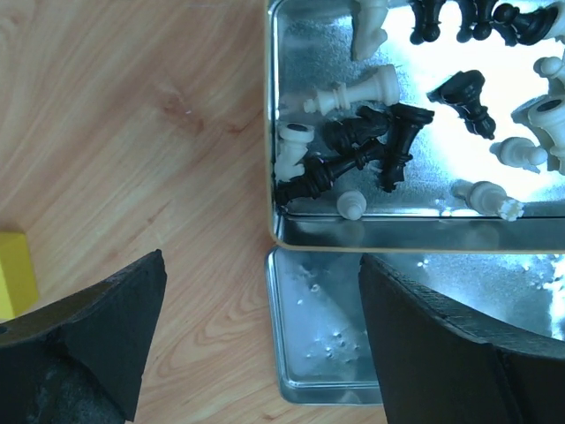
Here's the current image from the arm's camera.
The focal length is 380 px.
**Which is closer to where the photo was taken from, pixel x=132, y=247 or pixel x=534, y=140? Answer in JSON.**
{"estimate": "pixel x=534, y=140"}

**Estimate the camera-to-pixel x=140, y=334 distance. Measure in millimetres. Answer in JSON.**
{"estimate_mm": 115}

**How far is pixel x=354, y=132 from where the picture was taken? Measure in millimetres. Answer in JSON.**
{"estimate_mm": 195}

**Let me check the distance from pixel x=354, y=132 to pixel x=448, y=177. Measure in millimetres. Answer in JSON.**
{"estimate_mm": 60}

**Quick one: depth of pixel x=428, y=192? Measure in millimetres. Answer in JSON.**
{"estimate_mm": 214}

